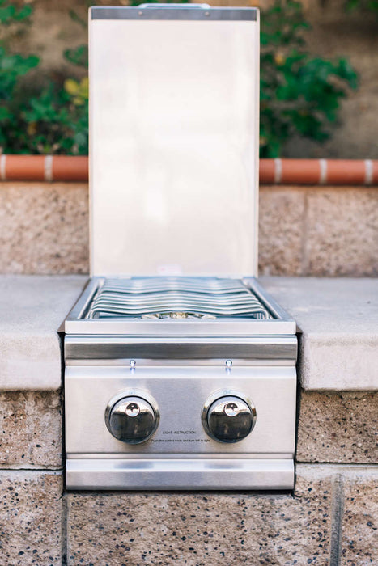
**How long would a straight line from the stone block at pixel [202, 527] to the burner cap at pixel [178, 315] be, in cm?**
32.3 cm

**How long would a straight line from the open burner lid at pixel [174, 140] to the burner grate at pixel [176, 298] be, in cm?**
36.9 cm

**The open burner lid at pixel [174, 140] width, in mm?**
312 mm

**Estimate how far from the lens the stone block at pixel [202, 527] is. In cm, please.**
120.3 cm

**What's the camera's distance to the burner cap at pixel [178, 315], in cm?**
126.0 cm

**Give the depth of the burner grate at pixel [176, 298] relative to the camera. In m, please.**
1.300 m

